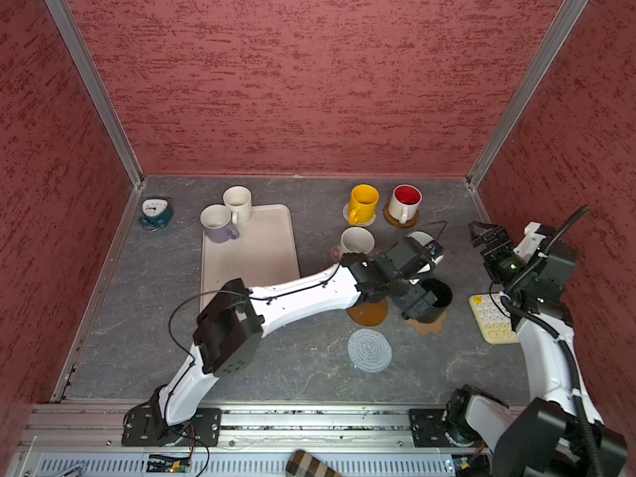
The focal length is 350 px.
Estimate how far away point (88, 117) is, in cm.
99.4
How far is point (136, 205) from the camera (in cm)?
119.3
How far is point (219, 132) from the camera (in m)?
1.125
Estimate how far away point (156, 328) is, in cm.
90.6
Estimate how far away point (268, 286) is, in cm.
53.1
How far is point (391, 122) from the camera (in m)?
1.086
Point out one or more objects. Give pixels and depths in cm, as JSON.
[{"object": "yellow mug", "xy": [364, 198], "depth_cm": 108.2}, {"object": "white mug red inside", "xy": [404, 205], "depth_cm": 105.1}, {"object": "dark brown round coaster", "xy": [386, 215], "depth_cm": 112.6}, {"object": "white woven round coaster", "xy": [346, 209], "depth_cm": 113.5}]
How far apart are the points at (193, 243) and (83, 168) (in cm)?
36.0
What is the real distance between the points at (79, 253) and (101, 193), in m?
0.203
